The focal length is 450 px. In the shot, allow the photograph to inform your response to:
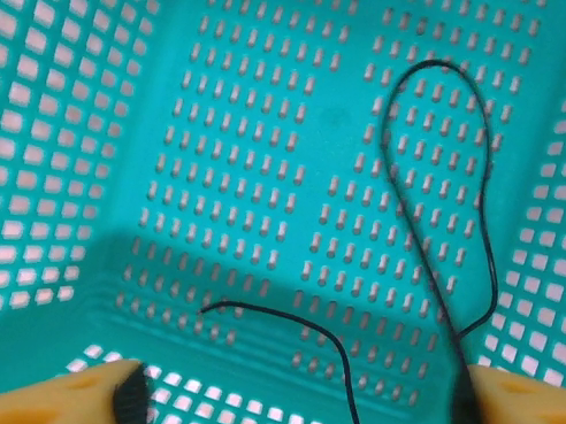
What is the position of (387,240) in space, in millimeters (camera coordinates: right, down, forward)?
(53, 15, 231)

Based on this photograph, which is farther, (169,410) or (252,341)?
(252,341)

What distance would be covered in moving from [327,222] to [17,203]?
0.454ft

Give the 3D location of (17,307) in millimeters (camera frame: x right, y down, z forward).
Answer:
(-116, 42, 200)

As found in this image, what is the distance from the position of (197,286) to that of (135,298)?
0.113 feet

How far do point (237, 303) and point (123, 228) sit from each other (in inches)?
2.83

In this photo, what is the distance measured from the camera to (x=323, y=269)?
0.233 meters

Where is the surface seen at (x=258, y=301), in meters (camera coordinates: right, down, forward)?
(-0.013, 0.047, 0.235)

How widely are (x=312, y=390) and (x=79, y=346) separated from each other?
11.7 centimetres

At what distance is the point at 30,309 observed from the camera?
0.207 m

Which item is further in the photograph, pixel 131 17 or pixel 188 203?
pixel 188 203

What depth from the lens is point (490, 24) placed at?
223 millimetres

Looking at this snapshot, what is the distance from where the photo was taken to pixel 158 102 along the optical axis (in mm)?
237

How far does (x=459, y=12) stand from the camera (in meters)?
0.225

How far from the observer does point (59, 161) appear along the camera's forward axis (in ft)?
0.651

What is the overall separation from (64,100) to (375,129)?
14.3 cm

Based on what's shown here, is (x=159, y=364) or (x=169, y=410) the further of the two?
(x=159, y=364)

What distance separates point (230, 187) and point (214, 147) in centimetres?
2.3

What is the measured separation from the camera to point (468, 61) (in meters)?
0.225

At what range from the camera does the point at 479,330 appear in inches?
8.58

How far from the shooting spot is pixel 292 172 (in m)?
0.233
